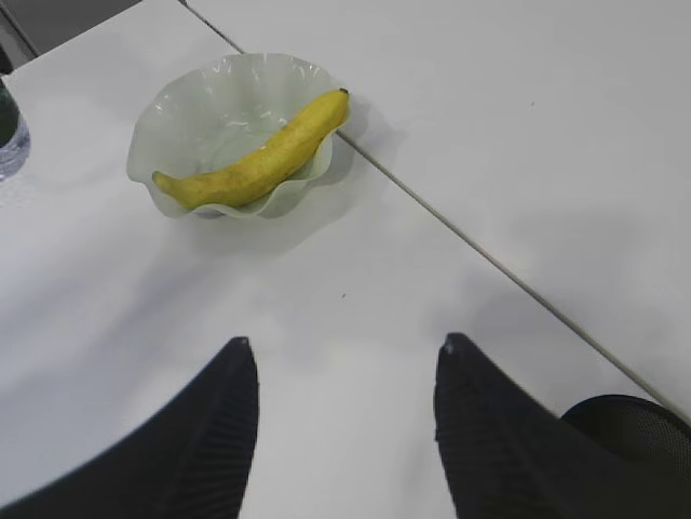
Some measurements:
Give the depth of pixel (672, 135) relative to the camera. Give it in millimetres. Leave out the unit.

501

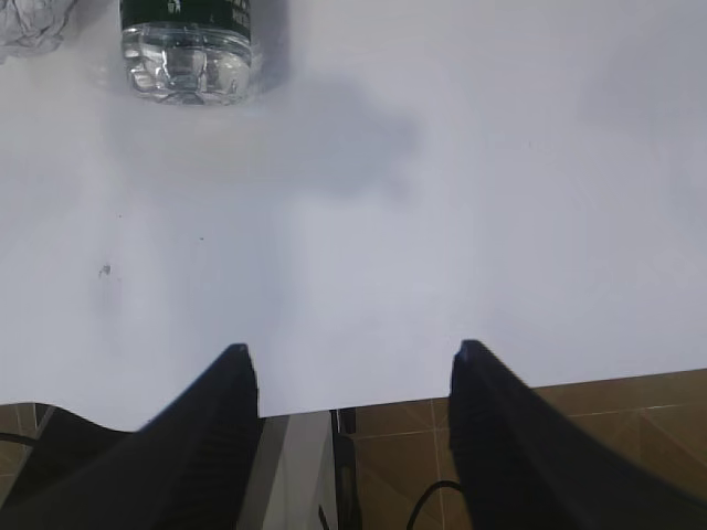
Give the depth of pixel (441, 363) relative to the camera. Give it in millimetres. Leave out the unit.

318

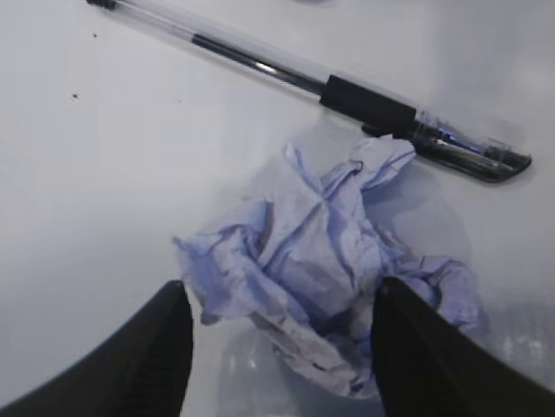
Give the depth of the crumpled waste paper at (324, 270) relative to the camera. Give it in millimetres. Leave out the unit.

116

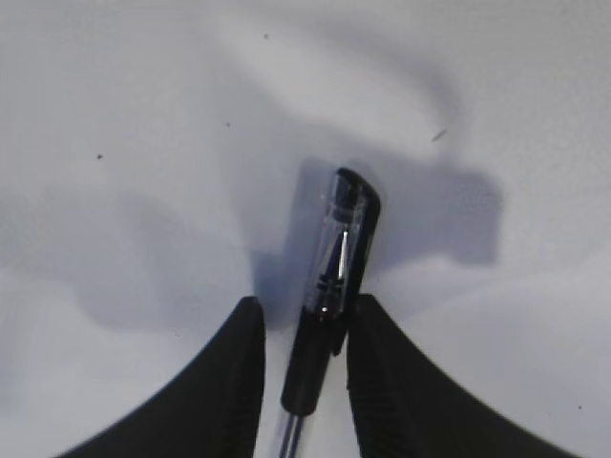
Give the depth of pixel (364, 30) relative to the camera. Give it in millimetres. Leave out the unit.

100

